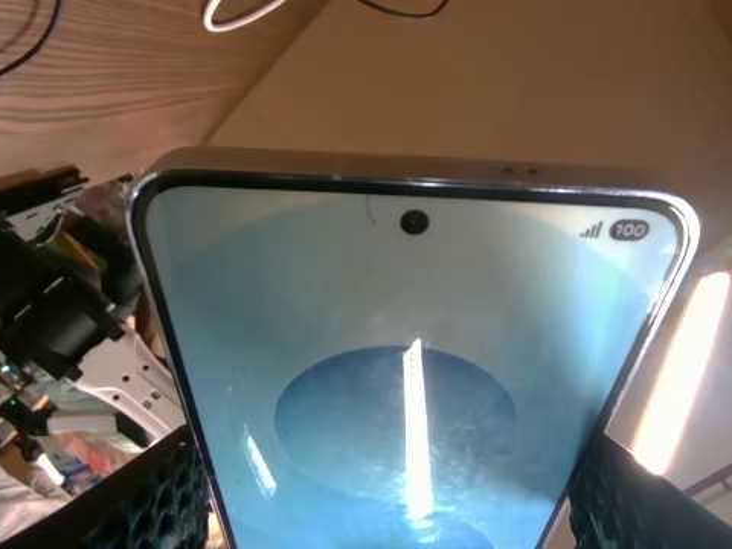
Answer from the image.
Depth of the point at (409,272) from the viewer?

Its depth is about 6.7 centimetres.

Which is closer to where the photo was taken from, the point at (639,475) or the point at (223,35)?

The nearer one is the point at (639,475).

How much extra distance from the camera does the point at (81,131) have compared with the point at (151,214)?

Something like 43.7 centimetres.

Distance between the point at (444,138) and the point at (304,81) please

Straight line: 26.0 centimetres.

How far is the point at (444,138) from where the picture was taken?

Depth: 85.3 centimetres.

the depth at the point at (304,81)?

Estimated at 85.6 centimetres.

